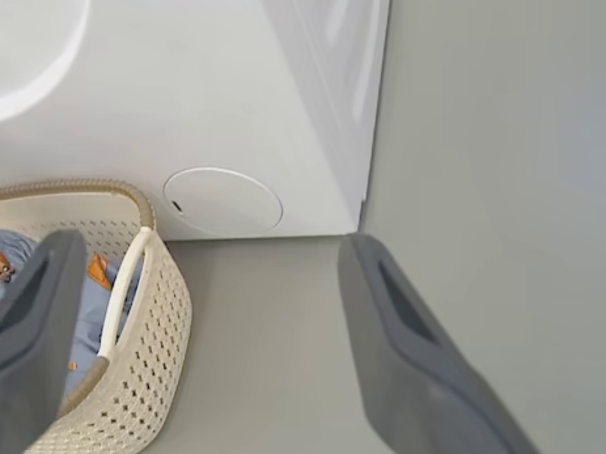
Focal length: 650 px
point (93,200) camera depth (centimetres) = 56.4
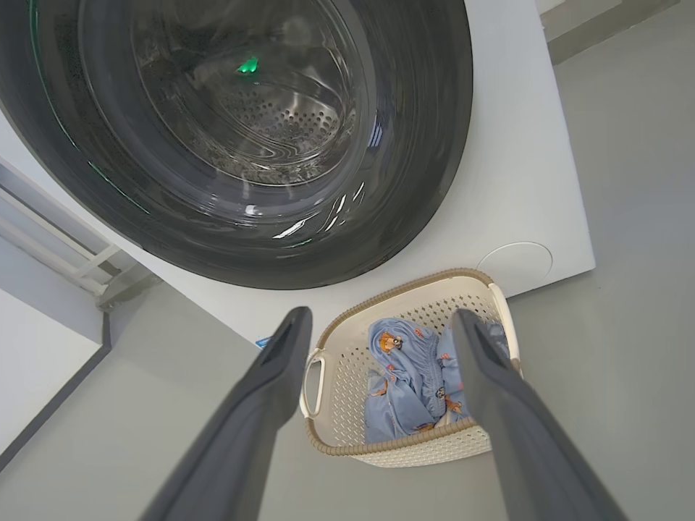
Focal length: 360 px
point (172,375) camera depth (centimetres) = 103.4
